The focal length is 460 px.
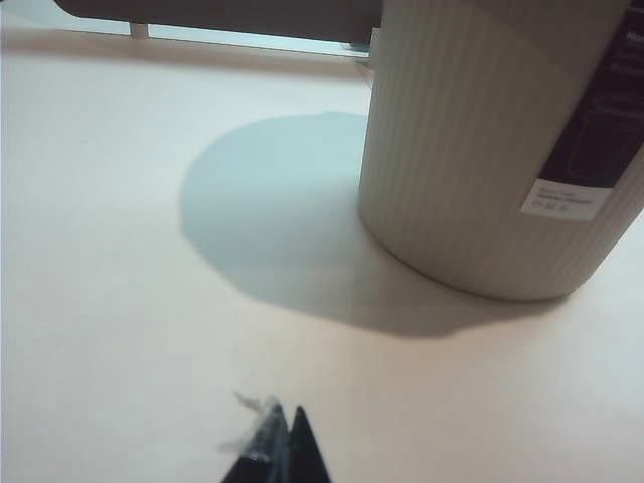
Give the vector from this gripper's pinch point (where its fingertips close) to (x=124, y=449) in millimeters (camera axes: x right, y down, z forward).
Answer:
(-81, 52, 106)

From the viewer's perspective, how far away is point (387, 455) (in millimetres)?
215

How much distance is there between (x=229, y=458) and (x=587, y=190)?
22.4cm

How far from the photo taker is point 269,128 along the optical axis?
472mm

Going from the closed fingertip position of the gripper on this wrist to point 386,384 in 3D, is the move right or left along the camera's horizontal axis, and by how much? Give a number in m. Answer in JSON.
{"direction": "right", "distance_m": 0.039}

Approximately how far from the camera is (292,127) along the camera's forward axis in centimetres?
48.2

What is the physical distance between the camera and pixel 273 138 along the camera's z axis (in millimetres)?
455

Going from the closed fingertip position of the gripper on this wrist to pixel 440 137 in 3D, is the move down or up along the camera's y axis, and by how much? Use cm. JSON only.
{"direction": "up", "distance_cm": 9.6}

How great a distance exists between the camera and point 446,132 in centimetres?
25.0

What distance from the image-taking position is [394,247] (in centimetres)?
32.3

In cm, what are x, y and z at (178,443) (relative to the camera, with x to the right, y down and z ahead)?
(-6.8, 9.0, 20.6)

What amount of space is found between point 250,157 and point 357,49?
1.218 feet

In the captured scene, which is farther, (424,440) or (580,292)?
(580,292)

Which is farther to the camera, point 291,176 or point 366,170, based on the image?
point 291,176

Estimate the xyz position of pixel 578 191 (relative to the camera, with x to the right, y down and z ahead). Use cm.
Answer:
(13.3, -2.7, 24.7)

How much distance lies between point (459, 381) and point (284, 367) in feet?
0.318

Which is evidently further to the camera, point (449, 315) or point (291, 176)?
point (291, 176)

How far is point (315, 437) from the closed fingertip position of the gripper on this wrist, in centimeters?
13.3

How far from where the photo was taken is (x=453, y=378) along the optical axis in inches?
10.03

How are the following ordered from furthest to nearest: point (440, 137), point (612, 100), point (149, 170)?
point (149, 170)
point (440, 137)
point (612, 100)

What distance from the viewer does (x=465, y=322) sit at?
0.953ft

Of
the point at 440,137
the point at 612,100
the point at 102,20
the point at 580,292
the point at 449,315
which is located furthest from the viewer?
the point at 102,20

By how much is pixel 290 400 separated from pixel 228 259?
0.113m

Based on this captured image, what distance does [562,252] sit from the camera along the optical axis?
279 mm

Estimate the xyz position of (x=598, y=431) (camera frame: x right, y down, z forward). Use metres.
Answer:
(0.141, 0.099, 0.241)

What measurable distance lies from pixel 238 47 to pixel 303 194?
388 millimetres

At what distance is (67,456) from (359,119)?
0.429 meters
